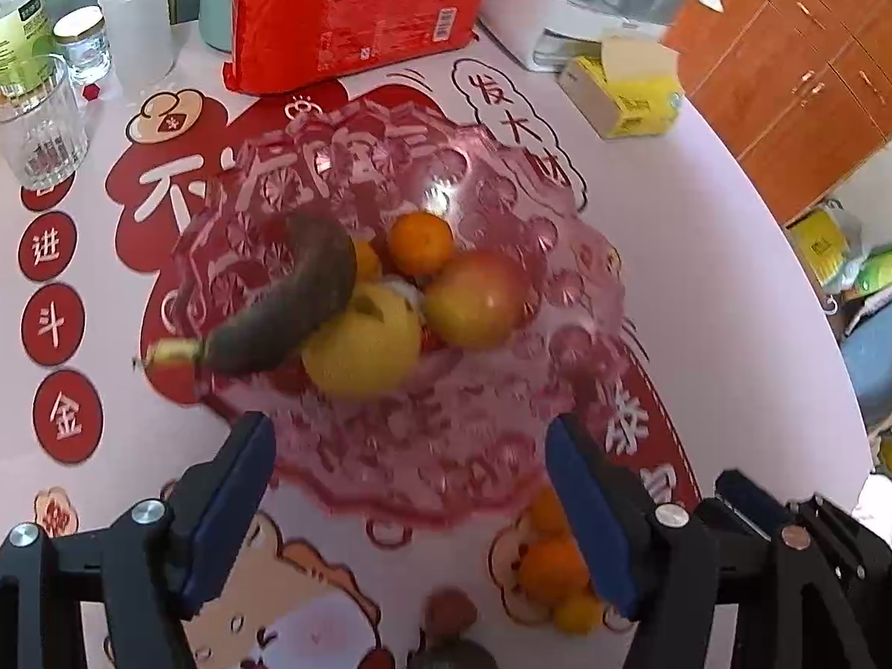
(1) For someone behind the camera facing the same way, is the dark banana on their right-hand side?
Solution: No
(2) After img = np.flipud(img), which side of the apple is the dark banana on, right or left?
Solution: Left
